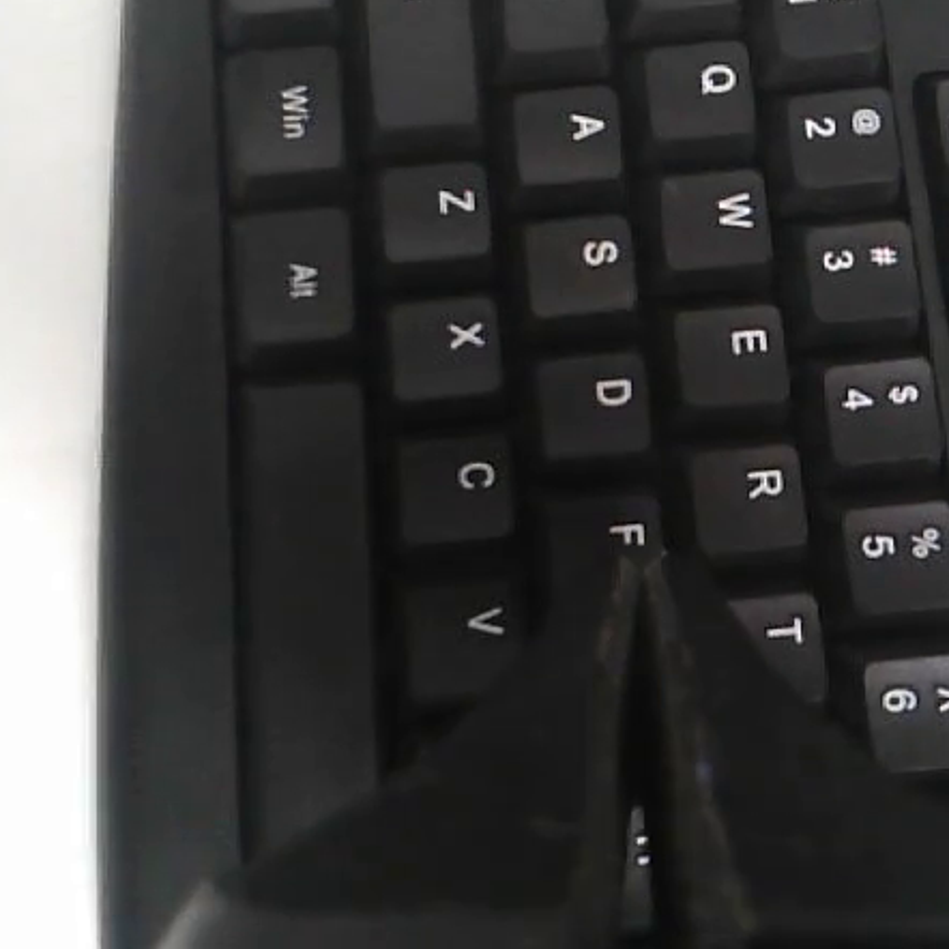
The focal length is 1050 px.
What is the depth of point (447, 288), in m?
0.14
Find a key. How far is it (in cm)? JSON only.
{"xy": [286, 123], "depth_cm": 14.5}
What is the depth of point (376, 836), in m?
0.06
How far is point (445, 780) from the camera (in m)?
0.07
